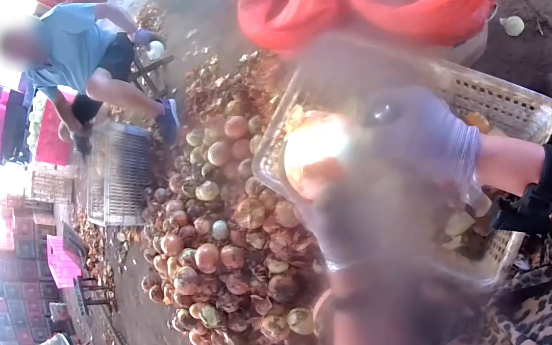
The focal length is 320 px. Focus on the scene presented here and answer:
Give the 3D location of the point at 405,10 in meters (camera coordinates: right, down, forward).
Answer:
(0.217, -0.290, 0.469)

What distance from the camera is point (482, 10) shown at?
462mm

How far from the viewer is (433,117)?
245mm

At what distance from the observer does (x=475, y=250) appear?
61.5 centimetres

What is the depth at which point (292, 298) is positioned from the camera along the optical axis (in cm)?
92.1

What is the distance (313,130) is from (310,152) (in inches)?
0.92

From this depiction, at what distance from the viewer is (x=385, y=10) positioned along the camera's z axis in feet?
1.60

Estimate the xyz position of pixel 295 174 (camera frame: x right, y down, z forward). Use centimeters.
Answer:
(2.0, 0.2, 31.8)

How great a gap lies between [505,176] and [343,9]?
1.531 feet

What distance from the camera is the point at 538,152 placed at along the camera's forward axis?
0.669 ft

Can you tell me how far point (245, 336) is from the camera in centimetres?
100.0

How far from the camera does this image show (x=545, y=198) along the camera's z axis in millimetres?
198

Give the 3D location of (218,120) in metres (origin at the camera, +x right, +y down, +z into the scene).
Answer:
(-0.205, -0.171, 1.075)

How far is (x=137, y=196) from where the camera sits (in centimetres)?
152.2
